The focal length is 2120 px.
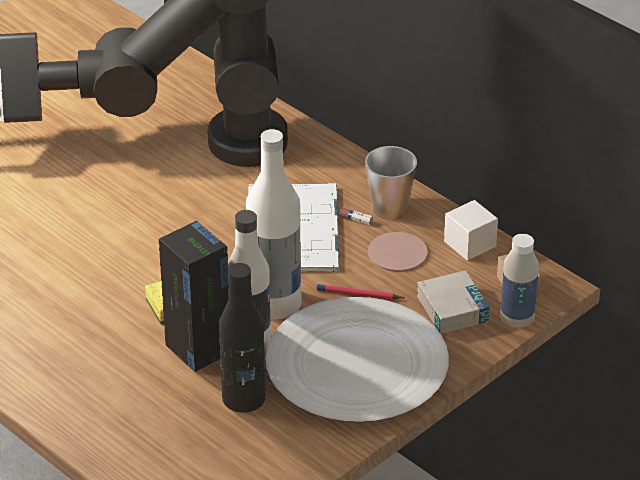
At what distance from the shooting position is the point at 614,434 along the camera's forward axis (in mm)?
3643

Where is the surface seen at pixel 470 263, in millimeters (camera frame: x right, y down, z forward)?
(223, 35, 3155)

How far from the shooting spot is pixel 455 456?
158.64 inches

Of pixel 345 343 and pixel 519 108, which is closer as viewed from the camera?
pixel 345 343

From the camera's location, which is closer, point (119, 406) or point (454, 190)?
point (119, 406)

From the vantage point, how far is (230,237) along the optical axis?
3.203 metres

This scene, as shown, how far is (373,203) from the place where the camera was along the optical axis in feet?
10.591

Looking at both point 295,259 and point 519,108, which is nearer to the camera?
point 295,259

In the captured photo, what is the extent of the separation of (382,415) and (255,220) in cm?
31.6

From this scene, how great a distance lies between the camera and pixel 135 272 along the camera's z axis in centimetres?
314.1

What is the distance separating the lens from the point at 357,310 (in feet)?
10.029

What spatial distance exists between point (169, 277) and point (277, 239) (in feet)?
0.539

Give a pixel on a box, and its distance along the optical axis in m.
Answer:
(453, 302), 3.043 m

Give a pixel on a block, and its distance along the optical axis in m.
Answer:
(470, 230), 3.127 m

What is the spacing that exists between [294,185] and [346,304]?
11.59 inches

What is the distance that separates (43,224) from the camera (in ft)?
10.593

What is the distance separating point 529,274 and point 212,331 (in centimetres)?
45.2

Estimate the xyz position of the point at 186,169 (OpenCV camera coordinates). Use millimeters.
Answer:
(-209, -111, 3333)

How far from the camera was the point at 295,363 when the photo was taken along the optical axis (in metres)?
2.977
